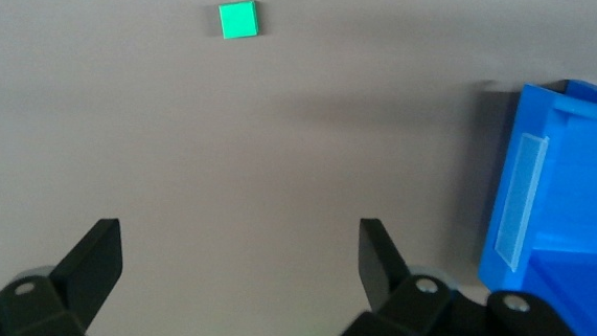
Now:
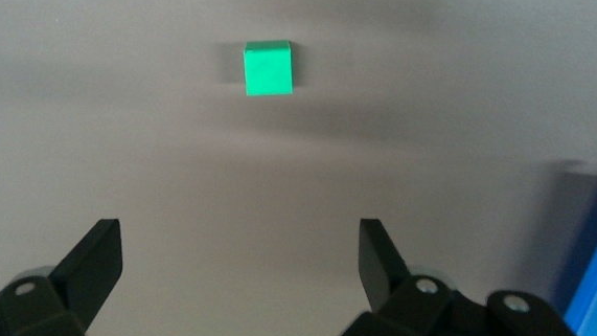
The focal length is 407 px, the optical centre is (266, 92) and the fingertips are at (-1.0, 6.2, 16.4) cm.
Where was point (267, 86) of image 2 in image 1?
[238, 30]
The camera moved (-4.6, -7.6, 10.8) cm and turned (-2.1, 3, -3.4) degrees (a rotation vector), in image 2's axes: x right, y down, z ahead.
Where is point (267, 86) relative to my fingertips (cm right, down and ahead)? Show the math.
Same point in image 1: (238, 30)
Lens distortion: small
With the camera's turn undone = (238, 30) rotated by (2.1, -3, 3.4) degrees = (220, 12)
Parallax in y = 12 - 86 = -74 px
Pixels from centre = 12 - 92 = -80 px
Depth = (focal length * move down - pixels from centre * move ahead) / parallax = (407 * (-7.6) - (-80) * 10.8) / (-74) = (-3093.2 - (-864)) / (-74) = -2229.2 / (-74) = 30.1 cm
Right of the camera = (x - centre x) * depth / focal length = (267 - 266) * 30.1 / 407 = 0.1 cm
Down from the camera = (y - centre y) * depth / focal length = (86 - 92) * 30.1 / 407 = -0.4 cm
Offset = (right, down, depth) - fingertips = (0.1, -0.4, 30.1) - (-1.0, 6.2, 16.4) = (1.1, -6.6, 13.7) cm
Between the fingers? no
